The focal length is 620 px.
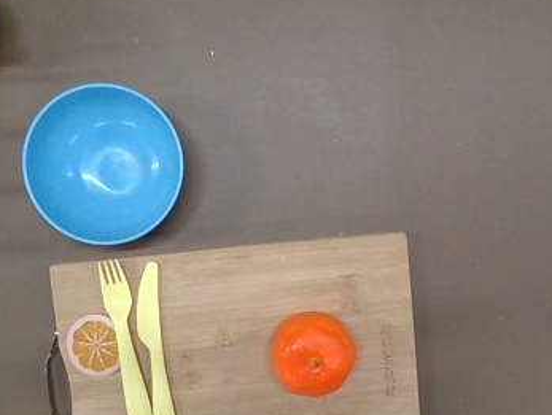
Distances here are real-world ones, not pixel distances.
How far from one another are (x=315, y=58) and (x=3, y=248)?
339mm

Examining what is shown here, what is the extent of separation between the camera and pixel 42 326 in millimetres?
579

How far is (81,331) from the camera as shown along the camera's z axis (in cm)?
56.4

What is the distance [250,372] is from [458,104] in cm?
31.6

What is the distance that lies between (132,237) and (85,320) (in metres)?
0.10

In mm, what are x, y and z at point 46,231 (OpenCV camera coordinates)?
(-212, 23, 579)

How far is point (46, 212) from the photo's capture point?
52.7cm

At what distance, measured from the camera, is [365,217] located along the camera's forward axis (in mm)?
578

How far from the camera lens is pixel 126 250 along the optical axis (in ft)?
1.90

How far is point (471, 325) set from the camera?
22.69 inches

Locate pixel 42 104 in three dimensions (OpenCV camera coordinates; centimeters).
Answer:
(-21.3, -9.3, 57.8)

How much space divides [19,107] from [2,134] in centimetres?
3.0

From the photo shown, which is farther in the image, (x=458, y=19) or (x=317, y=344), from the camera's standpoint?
(x=458, y=19)

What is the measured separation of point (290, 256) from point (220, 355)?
113 mm

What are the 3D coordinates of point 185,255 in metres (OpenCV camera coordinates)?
(-0.083, 0.045, 0.566)

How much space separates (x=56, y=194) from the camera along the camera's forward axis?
543 mm

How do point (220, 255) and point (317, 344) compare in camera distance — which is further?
point (220, 255)

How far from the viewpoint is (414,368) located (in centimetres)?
56.2

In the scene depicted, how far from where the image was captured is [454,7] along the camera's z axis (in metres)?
0.58

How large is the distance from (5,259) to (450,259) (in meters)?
0.42
